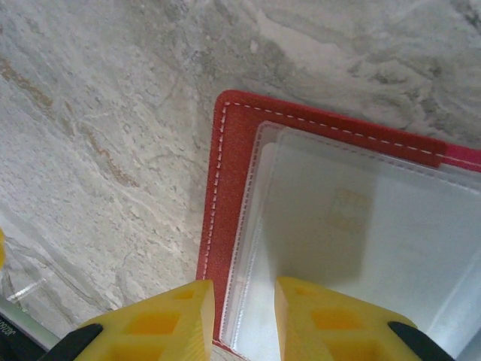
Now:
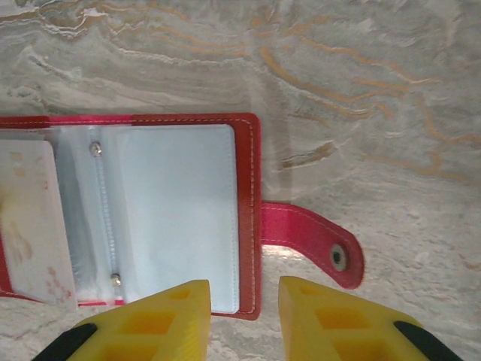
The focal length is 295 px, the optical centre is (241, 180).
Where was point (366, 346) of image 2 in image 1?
on the gripper
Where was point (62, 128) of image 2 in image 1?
[466, 176]
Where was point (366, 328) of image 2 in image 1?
on the gripper
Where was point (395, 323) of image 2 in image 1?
on the gripper
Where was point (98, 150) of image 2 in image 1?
out of view
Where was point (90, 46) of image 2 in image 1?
out of view
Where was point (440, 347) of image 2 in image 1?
on the gripper
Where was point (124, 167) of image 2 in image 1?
out of view
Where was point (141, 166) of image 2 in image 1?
out of view
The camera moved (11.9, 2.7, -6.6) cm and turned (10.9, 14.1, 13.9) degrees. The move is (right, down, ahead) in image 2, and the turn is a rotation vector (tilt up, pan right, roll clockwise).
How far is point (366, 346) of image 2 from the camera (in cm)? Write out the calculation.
Match in image 1: it moves with the camera, so can't triangulate
Depth by eye: about 5.9 cm
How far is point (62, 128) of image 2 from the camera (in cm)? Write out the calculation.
Match in image 1: (466, 176)
Lens distortion: small
Without the rotation = (466, 176) rotated by (-10.9, -14.1, -13.9) degrees = (368, 190)
Disparity in x = 368 - 62 = 306 px
Pixels from centre = 368 - 241 = 127 px
Depth = (focal length * move right - pixels from centre * move ahead) / disparity = (295 * 11.9 - 127 * (-6.6)) / 306 = (3510.5 - (-838.2)) / 306 = 4348.7 / 306 = 14.2 cm
